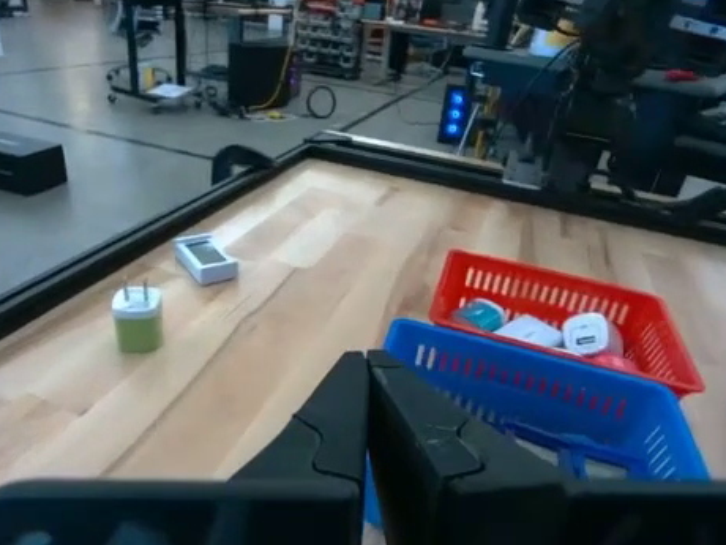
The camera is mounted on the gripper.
How far away from the viewer does the point at [56, 161] sit?
A: 2.569 metres
B: 4.828 metres
A
How far away from the viewer does the point at [14, 150] sit?
A: 1.104 metres
B: 1.636 metres
C: 2.426 metres
C
How far away from the viewer does the point at [318, 395] sit?
A: 0.081 metres
B: 0.018 metres
C: 0.168 metres
D: 0.039 metres
A
How far away from the viewer does the point at [79, 157] sit?
A: 11.894 metres
B: 5.945 metres
C: 23.794 metres
D: 2.972 metres
D
How far away from the viewer does the point at [450, 209] sit?
A: 0.387 metres
B: 0.652 metres
C: 0.230 metres
B
How far away from the viewer does the point at [253, 537] sit?
A: 0.034 metres
B: 0.073 metres
A
Give the 3D distance separating the point at [580, 504] and the point at [253, 537].
A: 0.044 metres
B: 0.023 metres
C: 0.006 metres
D: 0.012 metres
B
Find out if the point at [580, 504] is farther than 0.05 metres from the camera
A: Yes
B: No
B
